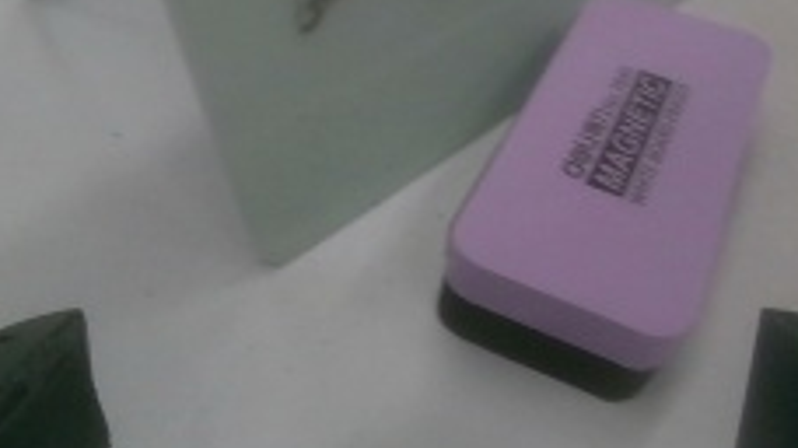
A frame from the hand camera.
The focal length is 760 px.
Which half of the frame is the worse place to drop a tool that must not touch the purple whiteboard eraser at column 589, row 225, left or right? Right
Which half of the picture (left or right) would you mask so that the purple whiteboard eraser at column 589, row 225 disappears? Right
